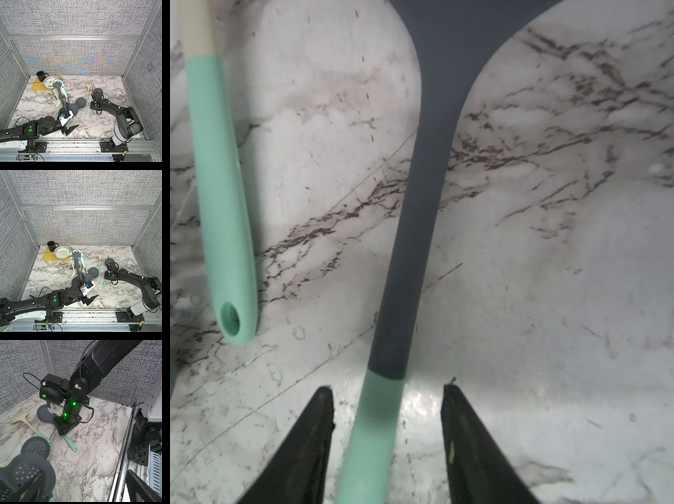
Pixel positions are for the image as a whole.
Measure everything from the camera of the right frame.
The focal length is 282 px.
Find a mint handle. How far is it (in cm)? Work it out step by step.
Pixel: (375, 428)
Edges: (350, 436), (394, 443)
Apparent span = √((394 - 350)² + (443 - 436)²) = 45 px
True span ≈ 1.9 cm
Distance from the camera = focal length × true span / apparent span = 282 × 1.9 / 45 = 11.9 cm
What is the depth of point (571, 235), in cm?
10.5
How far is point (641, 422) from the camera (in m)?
0.10
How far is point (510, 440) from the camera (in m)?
0.11
